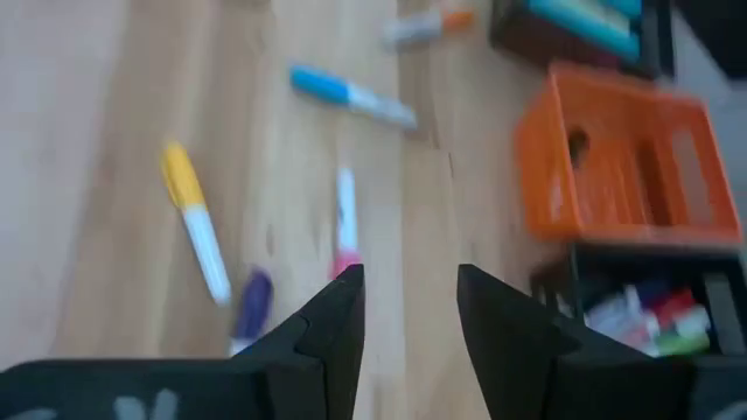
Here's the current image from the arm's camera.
(1) What 3D move, in the hand's own frame, puts the fingertips on the purple marker located at 258,291?
Solution: 7 centimeters left, 5 centimeters down, 8 centimeters forward
